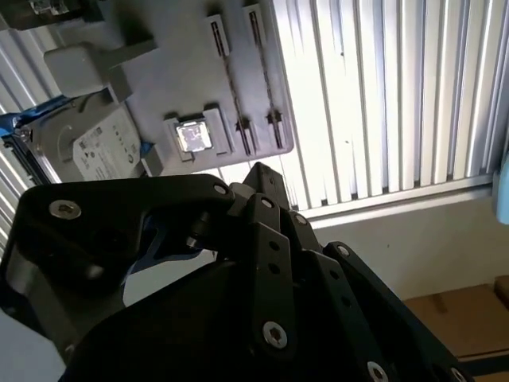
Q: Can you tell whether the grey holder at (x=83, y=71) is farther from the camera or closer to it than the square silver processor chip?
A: Closer
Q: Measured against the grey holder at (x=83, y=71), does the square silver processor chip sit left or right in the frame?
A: Right
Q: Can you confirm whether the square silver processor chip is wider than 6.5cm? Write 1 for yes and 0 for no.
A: 0
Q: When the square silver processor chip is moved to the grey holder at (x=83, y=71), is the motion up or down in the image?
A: Up
